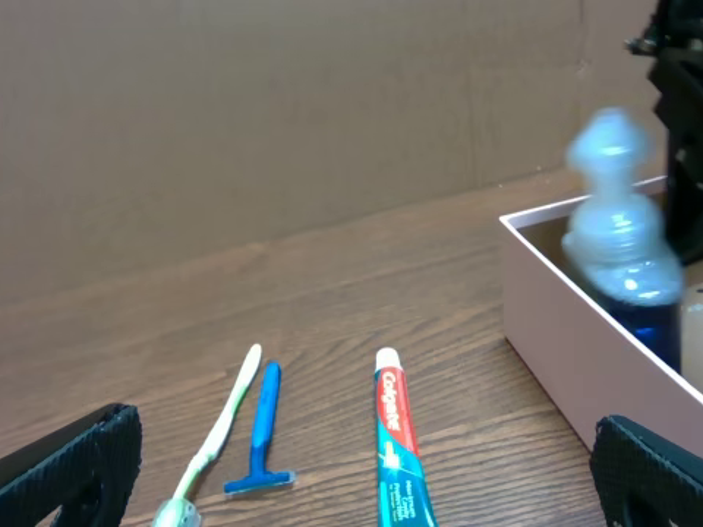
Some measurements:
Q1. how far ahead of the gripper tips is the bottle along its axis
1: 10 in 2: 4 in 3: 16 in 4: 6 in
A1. 4

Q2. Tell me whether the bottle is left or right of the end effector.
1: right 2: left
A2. 1

